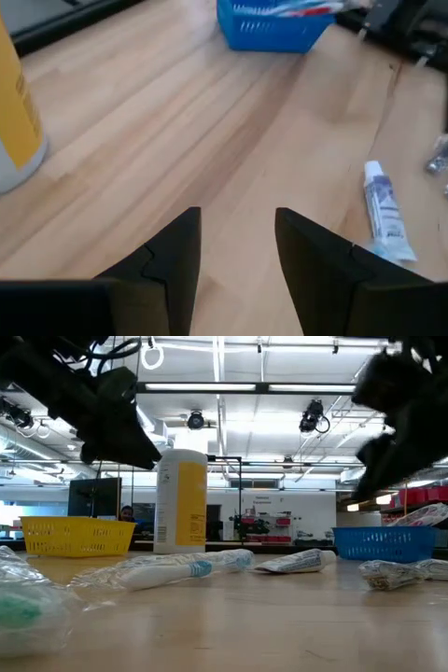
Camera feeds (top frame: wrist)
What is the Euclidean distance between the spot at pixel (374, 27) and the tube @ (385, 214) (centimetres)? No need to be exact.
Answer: Around 38 centimetres.
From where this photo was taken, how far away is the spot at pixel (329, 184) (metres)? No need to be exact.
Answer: Its depth is about 0.31 metres.
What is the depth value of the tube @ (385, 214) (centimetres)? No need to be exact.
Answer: Maybe 29 centimetres.
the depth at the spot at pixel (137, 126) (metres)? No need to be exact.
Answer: The camera is 0.30 metres from the spot at pixel (137, 126).
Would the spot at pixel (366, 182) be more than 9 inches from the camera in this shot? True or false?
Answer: true
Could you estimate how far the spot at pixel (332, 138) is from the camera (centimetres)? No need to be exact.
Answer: Roughly 36 centimetres.
